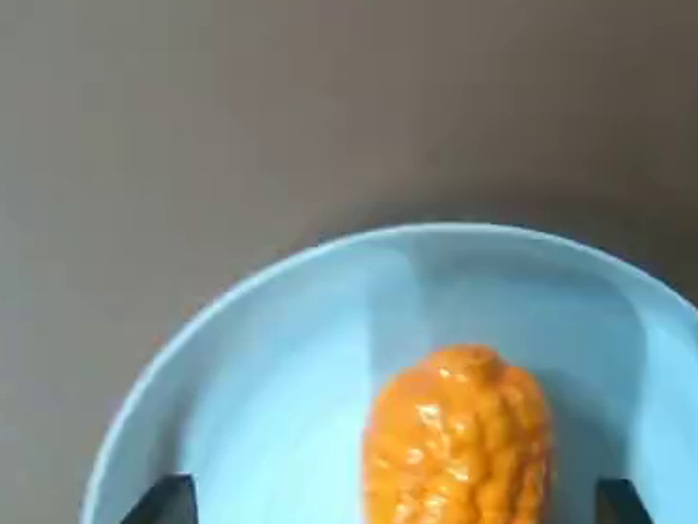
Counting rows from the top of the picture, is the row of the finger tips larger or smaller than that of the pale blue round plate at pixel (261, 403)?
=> larger
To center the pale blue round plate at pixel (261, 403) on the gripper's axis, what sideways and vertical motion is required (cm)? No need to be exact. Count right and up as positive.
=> (-4, 1)
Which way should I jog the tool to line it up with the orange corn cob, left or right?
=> right
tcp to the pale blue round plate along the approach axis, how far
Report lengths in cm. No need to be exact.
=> 4
